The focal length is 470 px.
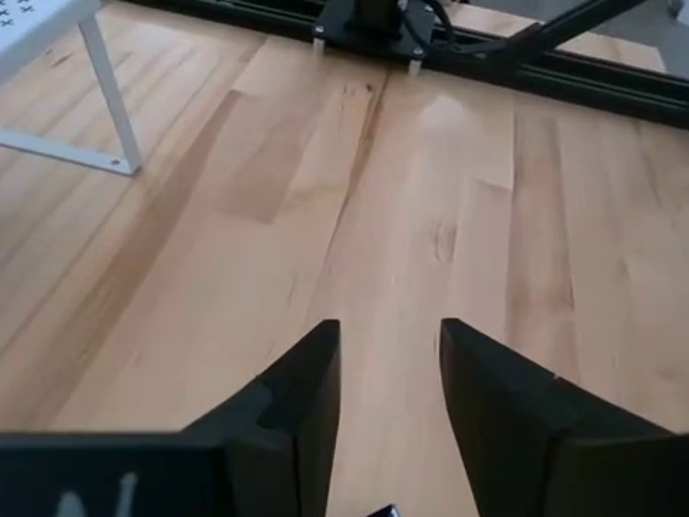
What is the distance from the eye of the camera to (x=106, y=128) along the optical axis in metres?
0.41

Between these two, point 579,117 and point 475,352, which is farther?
point 579,117

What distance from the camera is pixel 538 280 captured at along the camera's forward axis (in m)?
0.35

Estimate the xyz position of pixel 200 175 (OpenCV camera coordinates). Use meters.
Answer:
(-0.120, -0.068, 0.388)

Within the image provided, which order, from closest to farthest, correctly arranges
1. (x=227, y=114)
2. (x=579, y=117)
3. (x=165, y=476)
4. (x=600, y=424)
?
(x=165, y=476) < (x=600, y=424) < (x=227, y=114) < (x=579, y=117)

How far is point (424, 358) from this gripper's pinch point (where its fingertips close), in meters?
0.20

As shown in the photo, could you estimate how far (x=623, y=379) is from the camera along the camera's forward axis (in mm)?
307

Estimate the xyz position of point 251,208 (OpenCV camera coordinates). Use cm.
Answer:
(-7.3, -3.9, 37.0)

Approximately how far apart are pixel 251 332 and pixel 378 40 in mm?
369

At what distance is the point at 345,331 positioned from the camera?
1.016 feet

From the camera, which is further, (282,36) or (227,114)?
(282,36)

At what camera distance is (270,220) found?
0.36 meters

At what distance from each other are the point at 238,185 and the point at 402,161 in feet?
0.49

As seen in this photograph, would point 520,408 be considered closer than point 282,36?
Yes

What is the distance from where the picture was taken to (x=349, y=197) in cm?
39.0

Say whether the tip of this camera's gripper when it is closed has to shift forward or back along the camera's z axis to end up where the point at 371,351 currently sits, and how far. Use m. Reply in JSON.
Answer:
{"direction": "forward", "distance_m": 0.193}

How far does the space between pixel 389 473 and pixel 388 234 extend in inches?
7.02

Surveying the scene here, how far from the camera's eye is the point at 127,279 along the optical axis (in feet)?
1.04

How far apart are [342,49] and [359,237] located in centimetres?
28.1

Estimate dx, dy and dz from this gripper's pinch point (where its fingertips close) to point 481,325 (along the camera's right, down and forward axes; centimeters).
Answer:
(8.5, 2.7, 21.5)

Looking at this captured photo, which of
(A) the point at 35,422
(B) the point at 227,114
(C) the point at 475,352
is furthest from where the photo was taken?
(B) the point at 227,114

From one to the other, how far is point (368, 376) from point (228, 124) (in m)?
0.27

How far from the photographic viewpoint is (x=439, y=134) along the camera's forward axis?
0.46 m

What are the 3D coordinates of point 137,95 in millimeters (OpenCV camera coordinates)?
(-199, -156, 447)

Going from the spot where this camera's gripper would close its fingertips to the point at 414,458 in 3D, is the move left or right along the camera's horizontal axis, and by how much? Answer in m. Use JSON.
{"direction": "right", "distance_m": 0.028}

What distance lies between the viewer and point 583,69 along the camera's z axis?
0.53 meters

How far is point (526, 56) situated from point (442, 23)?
0.10 metres
